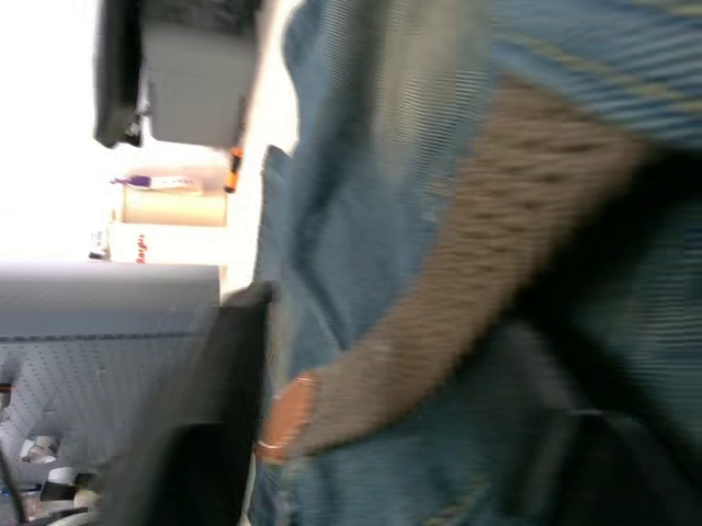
Operator: camera to the spot at pixel 316,244 distance pls
Robot: 172 millimetres
Operator: Work out how far the spot at pixel 442,484 is from the camera's viewpoint.
Robot: 92 millimetres
Operator: How far from the camera would you say the spot at pixel 211,258 is?
Robot: 766 millimetres
Operator: Range to the spot at pixel 535,369?
Robot: 69 millimetres
Operator: what's the real distance the spot at pixel 316,244 to the spot at pixel 675,95
Robot: 127 millimetres
Operator: What's the z-distance of the spot at pixel 221,374 from the camera?
Robot: 66 millimetres
Operator: how far away is the spot at pixel 675,95 from the camera in this shot
Robot: 62 millimetres
Operator: Tell me the distance from the camera to the spot at pixel 507,327.
Robot: 74 millimetres
